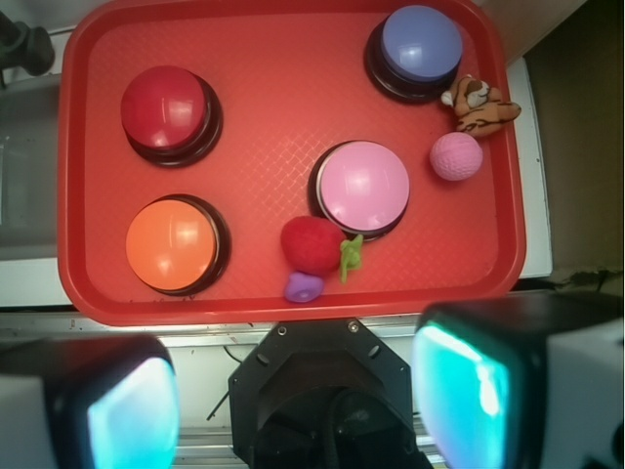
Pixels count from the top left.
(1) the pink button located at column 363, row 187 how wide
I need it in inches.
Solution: approx. 3.0in
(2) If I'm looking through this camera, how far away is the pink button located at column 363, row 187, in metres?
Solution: approx. 0.252m
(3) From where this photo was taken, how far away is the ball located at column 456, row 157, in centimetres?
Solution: approx. 26.3cm
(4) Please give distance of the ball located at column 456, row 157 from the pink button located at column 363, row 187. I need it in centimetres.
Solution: approx. 8.5cm
